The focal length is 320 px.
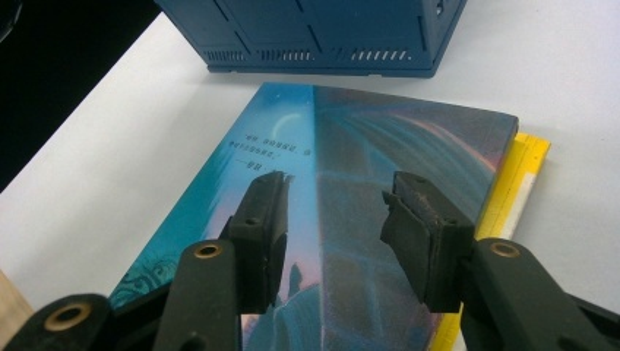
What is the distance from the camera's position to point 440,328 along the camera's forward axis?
12.7 centimetres

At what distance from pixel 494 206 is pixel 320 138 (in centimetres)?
9.4

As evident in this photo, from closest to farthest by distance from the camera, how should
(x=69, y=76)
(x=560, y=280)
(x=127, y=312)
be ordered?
(x=127, y=312), (x=560, y=280), (x=69, y=76)

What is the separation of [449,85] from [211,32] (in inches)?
8.68

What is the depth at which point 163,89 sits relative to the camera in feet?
1.268

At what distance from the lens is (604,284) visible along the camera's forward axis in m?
0.126

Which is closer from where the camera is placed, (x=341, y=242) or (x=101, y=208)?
(x=341, y=242)

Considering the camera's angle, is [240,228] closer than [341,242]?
Yes

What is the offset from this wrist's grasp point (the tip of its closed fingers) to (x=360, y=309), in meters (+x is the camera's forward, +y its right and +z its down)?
(0.014, 0.011, 0.047)

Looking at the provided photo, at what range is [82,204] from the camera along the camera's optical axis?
1.064ft

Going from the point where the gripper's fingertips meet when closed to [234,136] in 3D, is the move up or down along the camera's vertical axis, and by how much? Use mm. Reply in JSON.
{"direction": "up", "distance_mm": 34}

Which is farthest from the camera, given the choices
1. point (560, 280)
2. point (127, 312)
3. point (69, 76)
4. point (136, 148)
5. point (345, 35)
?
point (69, 76)

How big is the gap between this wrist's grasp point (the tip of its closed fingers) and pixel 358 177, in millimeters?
49

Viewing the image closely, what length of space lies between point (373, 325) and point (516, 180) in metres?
0.093

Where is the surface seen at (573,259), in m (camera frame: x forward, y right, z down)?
(0.134, 0.112, 0.035)

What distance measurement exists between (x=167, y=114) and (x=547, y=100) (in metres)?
0.339

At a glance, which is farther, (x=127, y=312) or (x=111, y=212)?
(x=111, y=212)

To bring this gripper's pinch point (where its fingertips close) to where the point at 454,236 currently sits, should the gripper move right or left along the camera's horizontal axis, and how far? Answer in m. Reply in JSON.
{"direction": "right", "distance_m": 0.024}

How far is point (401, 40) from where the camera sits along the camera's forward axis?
20.6 cm

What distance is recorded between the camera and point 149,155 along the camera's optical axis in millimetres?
320

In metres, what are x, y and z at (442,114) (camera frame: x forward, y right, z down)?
(0.158, 0.066, -0.030)

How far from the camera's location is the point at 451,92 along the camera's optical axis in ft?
0.677

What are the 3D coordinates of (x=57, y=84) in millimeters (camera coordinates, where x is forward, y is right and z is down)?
(1063, -849, -311)

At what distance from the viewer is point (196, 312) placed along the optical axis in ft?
0.171

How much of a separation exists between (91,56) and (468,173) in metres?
1.407

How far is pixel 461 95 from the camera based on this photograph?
0.202m

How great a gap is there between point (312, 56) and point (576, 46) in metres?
0.174
